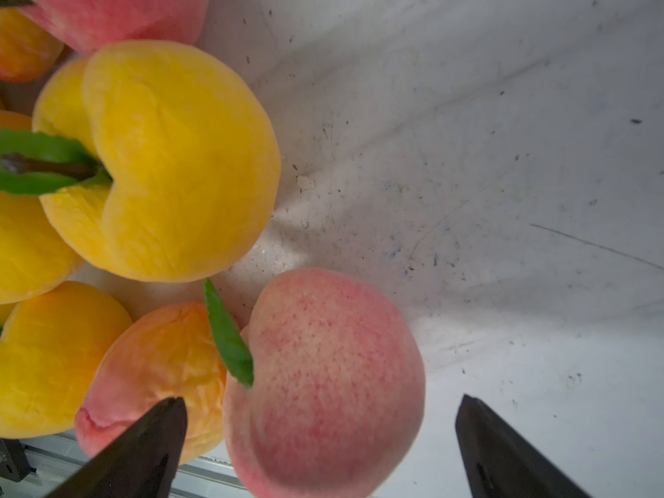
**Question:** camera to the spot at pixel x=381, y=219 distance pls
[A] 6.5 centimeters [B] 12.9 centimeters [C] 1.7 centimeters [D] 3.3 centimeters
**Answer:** [B]

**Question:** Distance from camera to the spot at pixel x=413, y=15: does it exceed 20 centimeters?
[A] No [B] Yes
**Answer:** [A]

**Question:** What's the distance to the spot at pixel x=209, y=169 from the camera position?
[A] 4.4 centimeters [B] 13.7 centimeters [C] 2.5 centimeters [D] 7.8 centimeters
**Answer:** [D]

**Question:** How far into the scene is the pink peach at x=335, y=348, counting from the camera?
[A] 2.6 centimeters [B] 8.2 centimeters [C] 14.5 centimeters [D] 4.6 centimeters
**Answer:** [B]

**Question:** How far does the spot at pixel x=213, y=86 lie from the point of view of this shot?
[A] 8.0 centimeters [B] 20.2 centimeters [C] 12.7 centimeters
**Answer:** [A]

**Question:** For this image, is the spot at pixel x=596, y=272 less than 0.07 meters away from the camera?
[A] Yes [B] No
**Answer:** [B]

